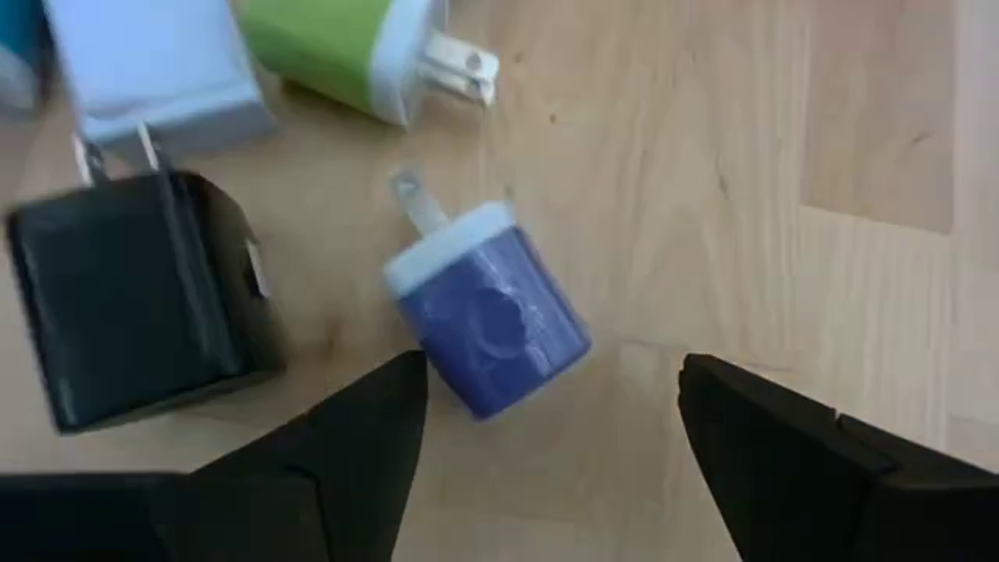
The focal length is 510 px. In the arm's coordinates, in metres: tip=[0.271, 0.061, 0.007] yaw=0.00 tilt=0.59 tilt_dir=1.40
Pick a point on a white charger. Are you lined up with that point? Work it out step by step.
White charger: at (149, 64)
Going straight down, the gripper lands at: (550, 370)
Error right in the image ≈ -0.084 m
Error up in the image ≈ 0.060 m
Image right, in the arm's axes = (cos(yaw), sin(yaw)) = (cos(0.00), sin(0.00)) = (1.000, 0.000)
Image up, in the arm's axes = (-sin(yaw), cos(yaw)) = (0.000, 1.000)
Move = error right × image right + error up × image up = -0.084 × (1.000, 0.000) + 0.060 × (0.000, 1.000) = (-0.084, 0.060) m
Goal = tip + move = (0.271, 0.061) + (-0.084, 0.060) = (0.187, 0.121) m
Distance to move = √((-0.084)² + 0.060²) = 0.103 m
Lined up (within 0.02 m)? 0.103 ≥ 0.02, so no
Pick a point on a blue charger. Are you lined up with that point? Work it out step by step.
Blue charger: at (487, 327)
Going straight down, the gripper lands at: (550, 370)
Error right in the image ≈ -0.015 m
Error up in the image ≈ 0.007 m
Image right, in the arm's axes = (cos(yaw), sin(yaw)) = (cos(0.00), sin(0.00)) = (1.000, 0.000)
Image up, in the arm's axes = (-sin(yaw), cos(yaw)) = (0.000, 1.000)
Move = error right × image right + error up × image up = -0.015 × (1.000, 0.000) + 0.007 × (0.000, 1.000) = (-0.015, 0.007) m
Goal = tip + move = (0.271, 0.061) + (-0.015, 0.007) = (0.256, 0.068) m
Distance to move = √((-0.015)² + 0.007²) = 0.017 m
Lined up (within 0.02 m)? 0.017 < 0.02, so yes
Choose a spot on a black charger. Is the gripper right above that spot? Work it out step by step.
Black charger: at (138, 297)
Going straight down, the gripper lands at: (550, 370)
Error right in the image ≈ -0.073 m
Error up in the image ≈ 0.010 m
Image right, in the arm's axes = (cos(yaw), sin(yaw)) = (cos(0.00), sin(0.00)) = (1.000, 0.000)
Image up, in the arm's axes = (-sin(yaw), cos(yaw)) = (0.000, 1.000)
Move = error right × image right + error up × image up = -0.073 × (1.000, 0.000) + 0.010 × (0.000, 1.000) = (-0.073, 0.010) m
Goal = tip + move = (0.271, 0.061) + (-0.073, 0.010) = (0.198, 0.071) m
Distance to move = √((-0.073)² + 0.010²) = 0.074 m
Lined up (within 0.02 m)? 0.074 ≥ 0.02, so no
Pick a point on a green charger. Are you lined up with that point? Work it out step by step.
Green charger: at (351, 52)
Going straight down, the gripper lands at: (550, 370)
Error right in the image ≈ -0.042 m
Error up in the image ≈ 0.061 m
Image right, in the arm's axes = (cos(yaw), sin(yaw)) = (cos(0.00), sin(0.00)) = (1.000, 0.000)
Image up, in the arm's axes = (-sin(yaw), cos(yaw)) = (0.000, 1.000)
Move = error right × image right + error up × image up = -0.042 × (1.000, 0.000) + 0.061 × (0.000, 1.000) = (-0.042, 0.061) m
Goal = tip + move = (0.271, 0.061) + (-0.042, 0.061) = (0.229, 0.122) m
Distance to move = √((-0.042)² + 0.061²) = 0.074 m
Lined up (within 0.02 m)? 0.074 ≥ 0.02, so no
